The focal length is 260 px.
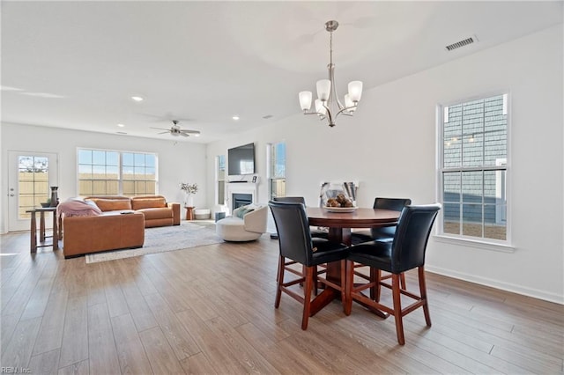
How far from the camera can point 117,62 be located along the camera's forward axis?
3047 mm

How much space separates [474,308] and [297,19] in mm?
3039

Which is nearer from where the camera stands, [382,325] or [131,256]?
[382,325]

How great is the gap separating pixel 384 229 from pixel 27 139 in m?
8.14

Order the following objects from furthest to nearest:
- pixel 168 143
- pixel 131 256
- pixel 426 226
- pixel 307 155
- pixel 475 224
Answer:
1. pixel 168 143
2. pixel 307 155
3. pixel 131 256
4. pixel 475 224
5. pixel 426 226

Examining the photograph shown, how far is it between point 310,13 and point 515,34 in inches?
83.5

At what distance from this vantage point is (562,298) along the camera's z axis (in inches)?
94.1

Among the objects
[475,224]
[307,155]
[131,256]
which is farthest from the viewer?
[307,155]

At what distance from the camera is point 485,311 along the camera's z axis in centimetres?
226

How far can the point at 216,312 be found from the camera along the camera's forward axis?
2.25m

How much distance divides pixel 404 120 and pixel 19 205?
845 centimetres

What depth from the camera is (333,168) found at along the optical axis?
4.57 m

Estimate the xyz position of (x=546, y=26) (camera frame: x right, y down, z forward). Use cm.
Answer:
(252, -153, 243)

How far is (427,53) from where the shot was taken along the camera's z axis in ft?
9.45

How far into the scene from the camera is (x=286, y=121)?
5.61 metres

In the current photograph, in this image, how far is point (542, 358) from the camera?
1.64 meters

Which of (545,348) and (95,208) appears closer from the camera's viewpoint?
(545,348)

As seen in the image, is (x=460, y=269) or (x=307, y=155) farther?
(x=307, y=155)

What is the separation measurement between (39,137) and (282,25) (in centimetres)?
716

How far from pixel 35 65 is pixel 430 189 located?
16.9 ft

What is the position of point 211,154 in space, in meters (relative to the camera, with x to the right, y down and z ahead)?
(-2.44, -1.14, 8.80)

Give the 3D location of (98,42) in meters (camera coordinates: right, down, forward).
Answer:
(-1.89, -1.49, 2.63)

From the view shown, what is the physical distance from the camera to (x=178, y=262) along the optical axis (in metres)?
3.68
